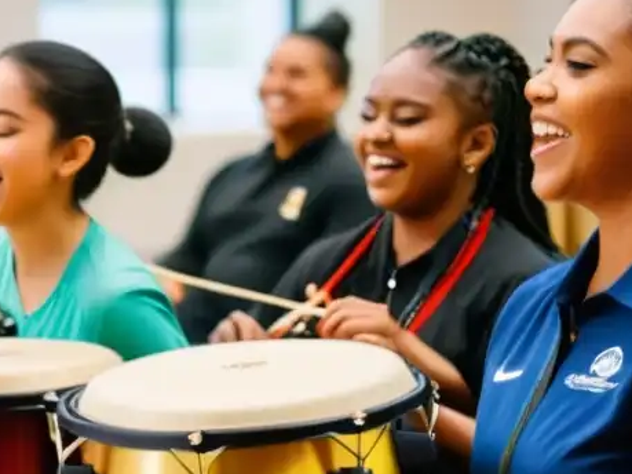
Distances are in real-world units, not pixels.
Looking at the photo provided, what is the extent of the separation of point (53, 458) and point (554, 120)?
0.69 metres

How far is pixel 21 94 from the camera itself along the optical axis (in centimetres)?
287

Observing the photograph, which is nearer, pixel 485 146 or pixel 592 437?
pixel 592 437

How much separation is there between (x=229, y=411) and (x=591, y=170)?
426mm

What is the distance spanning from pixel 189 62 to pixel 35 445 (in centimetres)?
638

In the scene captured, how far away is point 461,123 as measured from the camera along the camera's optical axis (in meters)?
2.85

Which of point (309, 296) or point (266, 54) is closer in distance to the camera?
point (309, 296)

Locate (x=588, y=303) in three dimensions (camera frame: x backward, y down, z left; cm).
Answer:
(-203, 7, -27)

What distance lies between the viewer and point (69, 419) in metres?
2.06

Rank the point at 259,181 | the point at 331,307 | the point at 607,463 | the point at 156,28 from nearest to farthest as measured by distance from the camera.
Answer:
the point at 607,463 < the point at 331,307 < the point at 259,181 < the point at 156,28

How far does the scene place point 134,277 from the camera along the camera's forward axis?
2789 millimetres

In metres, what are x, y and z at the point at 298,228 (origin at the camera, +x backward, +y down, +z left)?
(-4.75, -0.02, 0.04)

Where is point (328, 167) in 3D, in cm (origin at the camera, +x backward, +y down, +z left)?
(-486, -16, -3)

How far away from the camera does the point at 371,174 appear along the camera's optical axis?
2838mm

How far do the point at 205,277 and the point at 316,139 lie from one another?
1.42 ft

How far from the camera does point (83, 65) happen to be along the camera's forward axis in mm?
2938

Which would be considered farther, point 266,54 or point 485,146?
point 266,54

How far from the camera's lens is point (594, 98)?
2003mm

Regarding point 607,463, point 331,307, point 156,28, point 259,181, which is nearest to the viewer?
point 607,463

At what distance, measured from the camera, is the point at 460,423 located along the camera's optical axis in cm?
241

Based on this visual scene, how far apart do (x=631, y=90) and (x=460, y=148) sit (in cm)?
87

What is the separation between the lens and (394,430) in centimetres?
207

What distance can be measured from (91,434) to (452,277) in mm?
855
